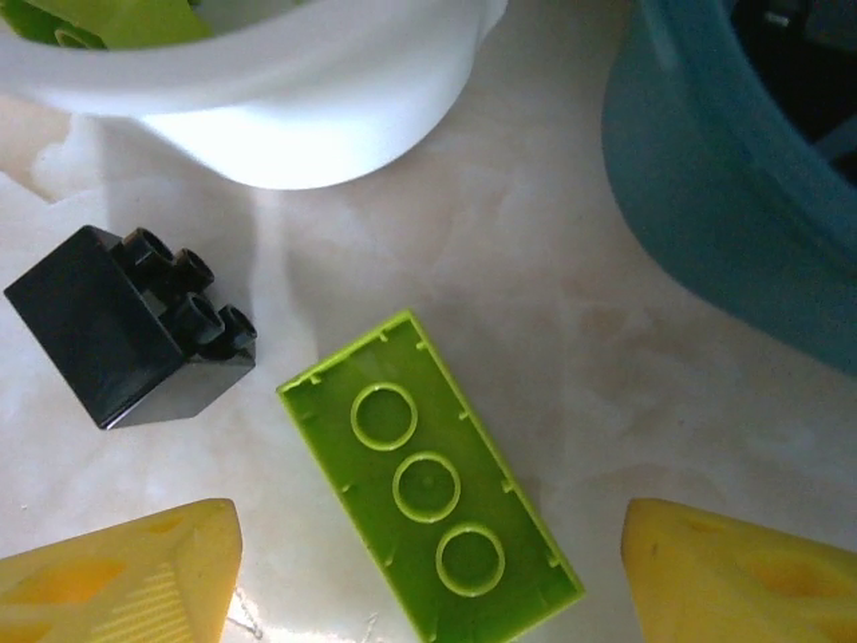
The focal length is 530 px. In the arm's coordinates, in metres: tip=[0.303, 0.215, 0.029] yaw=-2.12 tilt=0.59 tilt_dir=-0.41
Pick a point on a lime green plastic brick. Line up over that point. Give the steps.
Lime green plastic brick: at (474, 568)
Going straight down, the gripper lands at: (435, 516)
Error right in the image ~ 0.007 m
Error up in the image ~ -0.010 m
Image right, in the arm's axes = (cos(yaw), sin(yaw)) = (cos(-2.12), sin(-2.12)) = (-0.522, -0.853)
Image up, in the arm's axes = (-sin(yaw), cos(yaw)) = (0.853, -0.522)
Move = error right * image right + error up * image up = 0.007 * (-0.522, -0.853) + (-0.010) * (0.853, -0.522) = (-0.012, -0.001) m
Target = tip + move = (0.303, 0.215) + (-0.012, -0.001) = (0.291, 0.214) m
Distance to move = sqrt((-0.012)**2 + (-0.001)**2) = 0.012 m
Lined up before the move (within 0.02 m)? 0.012 < 0.02, so yes
